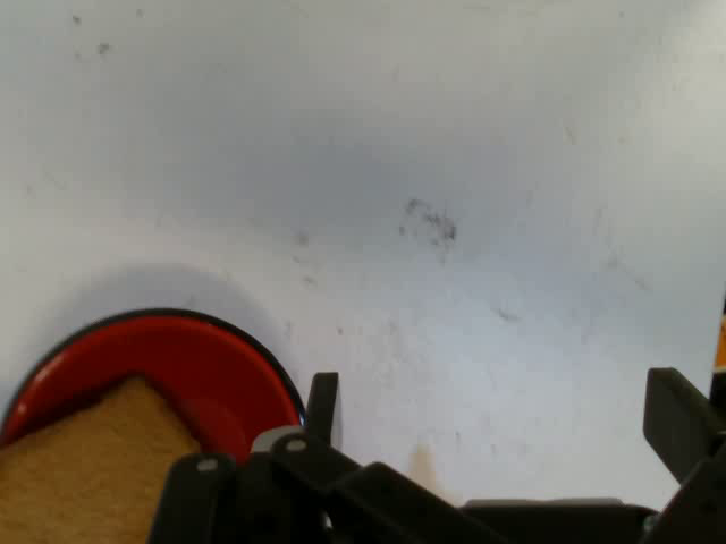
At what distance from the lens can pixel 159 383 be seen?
0.383m

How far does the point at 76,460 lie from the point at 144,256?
0.424 ft

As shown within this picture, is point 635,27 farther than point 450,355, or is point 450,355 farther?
point 635,27

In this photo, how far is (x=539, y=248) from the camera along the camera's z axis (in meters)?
0.413

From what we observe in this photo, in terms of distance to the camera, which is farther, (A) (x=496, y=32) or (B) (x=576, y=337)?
(A) (x=496, y=32)

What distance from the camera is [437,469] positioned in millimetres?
384

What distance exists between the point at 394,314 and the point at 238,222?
11.0 centimetres

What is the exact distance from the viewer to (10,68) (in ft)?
1.454

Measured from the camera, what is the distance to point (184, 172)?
42.6 centimetres

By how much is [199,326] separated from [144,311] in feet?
0.100

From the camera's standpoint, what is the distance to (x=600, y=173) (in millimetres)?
425

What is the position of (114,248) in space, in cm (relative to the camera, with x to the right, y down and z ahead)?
(-15.0, -1.4, 41.4)

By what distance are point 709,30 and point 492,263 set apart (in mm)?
215

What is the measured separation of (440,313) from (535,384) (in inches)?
2.66

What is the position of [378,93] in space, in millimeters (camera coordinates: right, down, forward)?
(9, -114, 439)

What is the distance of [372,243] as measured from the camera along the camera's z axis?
0.415 metres

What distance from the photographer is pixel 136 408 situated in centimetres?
35.9

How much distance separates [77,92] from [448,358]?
28.6 centimetres

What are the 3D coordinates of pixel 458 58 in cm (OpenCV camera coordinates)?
(6.1, -13.8, 44.5)

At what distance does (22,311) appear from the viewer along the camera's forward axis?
1.331 ft
